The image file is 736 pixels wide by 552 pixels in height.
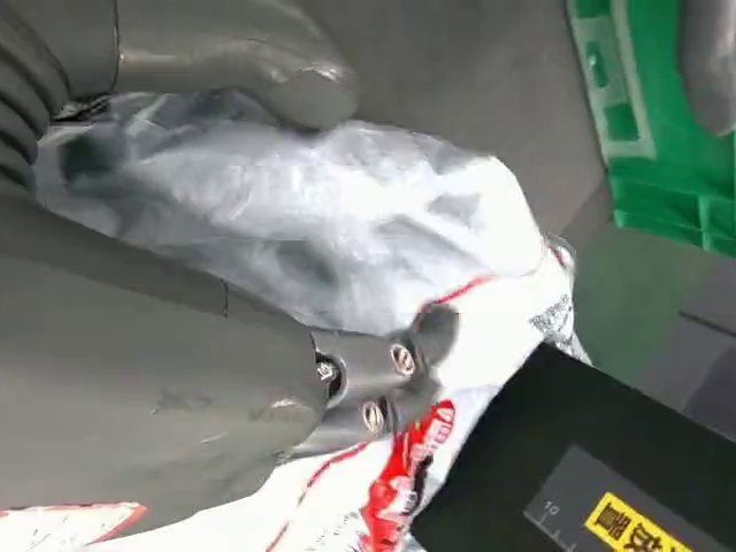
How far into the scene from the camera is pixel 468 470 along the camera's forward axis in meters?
0.310

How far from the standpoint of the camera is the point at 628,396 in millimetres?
283

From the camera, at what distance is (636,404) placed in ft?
0.914

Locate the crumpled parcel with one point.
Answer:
(339, 230)

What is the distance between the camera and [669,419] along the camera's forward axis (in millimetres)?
267

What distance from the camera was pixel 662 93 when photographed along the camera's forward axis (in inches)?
11.72

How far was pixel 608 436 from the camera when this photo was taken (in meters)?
0.279

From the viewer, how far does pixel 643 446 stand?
26.7cm
